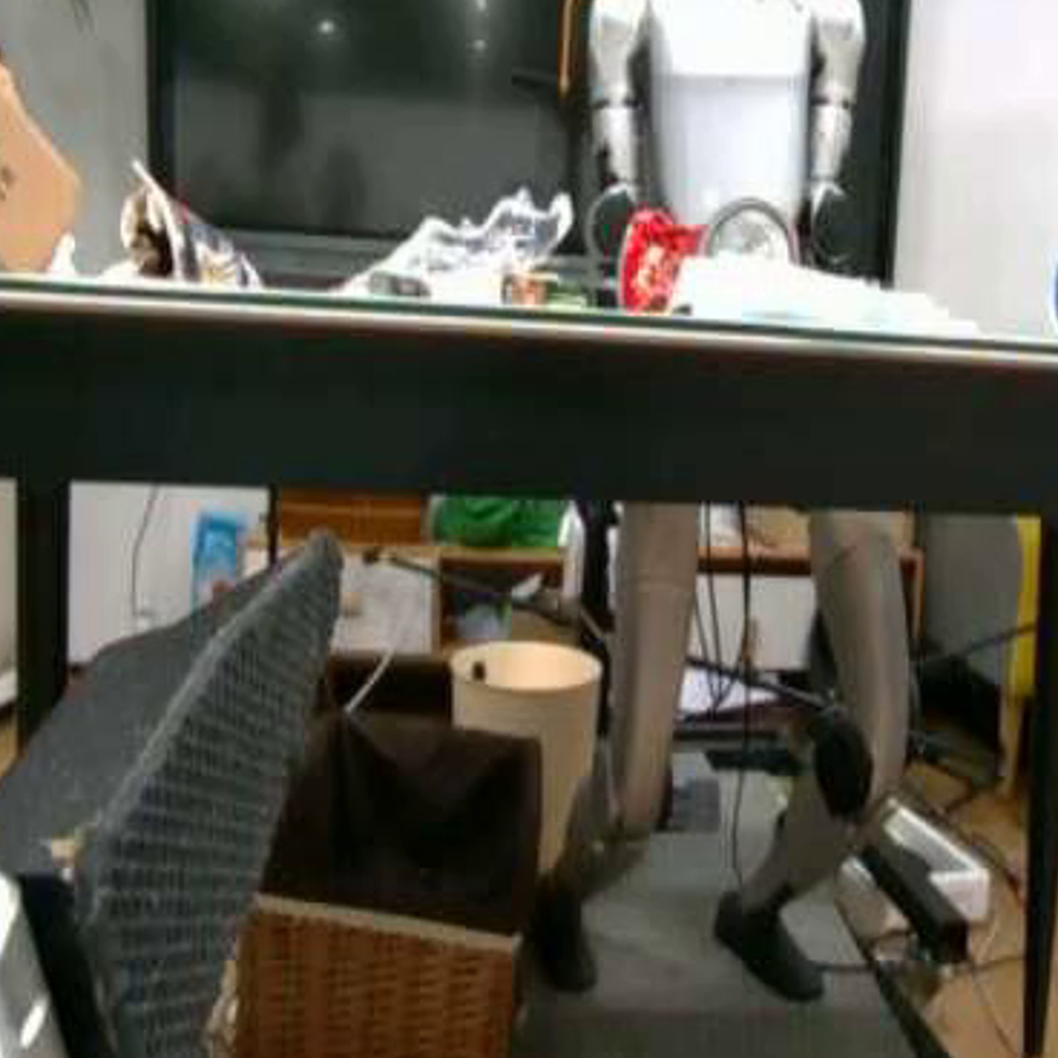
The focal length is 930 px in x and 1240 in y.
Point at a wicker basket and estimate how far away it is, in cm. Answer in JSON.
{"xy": [372, 1013], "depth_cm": 101.1}
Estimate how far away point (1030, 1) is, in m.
2.671
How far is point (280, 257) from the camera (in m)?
2.413
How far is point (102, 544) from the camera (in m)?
2.515
